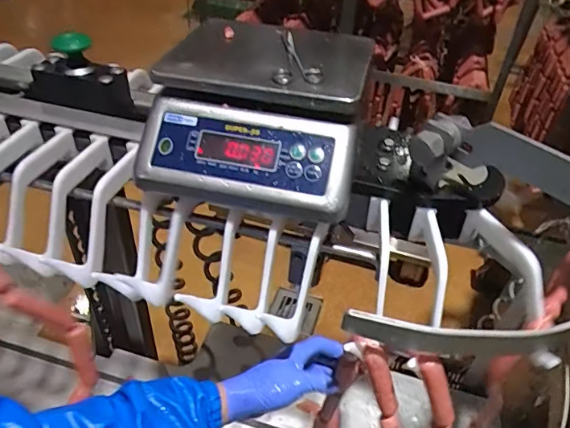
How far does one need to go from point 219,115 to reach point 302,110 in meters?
0.091

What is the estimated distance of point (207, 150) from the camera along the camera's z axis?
494 millimetres

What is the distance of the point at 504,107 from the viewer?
2067mm

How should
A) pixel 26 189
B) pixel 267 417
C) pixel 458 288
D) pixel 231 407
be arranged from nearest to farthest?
pixel 231 407 < pixel 26 189 < pixel 267 417 < pixel 458 288

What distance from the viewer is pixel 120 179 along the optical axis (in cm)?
53.8

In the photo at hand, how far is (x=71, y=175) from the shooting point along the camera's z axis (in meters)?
0.593

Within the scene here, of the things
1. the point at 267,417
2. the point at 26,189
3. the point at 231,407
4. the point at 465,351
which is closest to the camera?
the point at 465,351

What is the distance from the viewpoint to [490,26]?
1778 millimetres

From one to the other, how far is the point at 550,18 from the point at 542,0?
175 mm

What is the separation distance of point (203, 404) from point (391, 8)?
1.975m

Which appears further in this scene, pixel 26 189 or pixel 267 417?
pixel 267 417

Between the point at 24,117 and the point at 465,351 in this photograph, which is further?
the point at 24,117

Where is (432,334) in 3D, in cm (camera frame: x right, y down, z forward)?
(14.2, 11.5, 45.7)

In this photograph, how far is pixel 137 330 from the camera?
0.973 meters

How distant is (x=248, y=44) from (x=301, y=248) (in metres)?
0.242

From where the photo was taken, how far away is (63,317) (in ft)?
1.765

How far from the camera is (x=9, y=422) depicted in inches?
14.90

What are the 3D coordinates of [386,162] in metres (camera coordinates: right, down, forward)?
(0.119, -0.060, 0.562)

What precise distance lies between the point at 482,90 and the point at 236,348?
1041 millimetres

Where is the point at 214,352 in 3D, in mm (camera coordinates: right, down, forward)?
(-152, 299, 1026)

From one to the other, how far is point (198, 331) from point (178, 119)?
770 millimetres

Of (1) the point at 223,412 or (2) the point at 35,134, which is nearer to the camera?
(1) the point at 223,412

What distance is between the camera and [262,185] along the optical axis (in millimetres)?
477
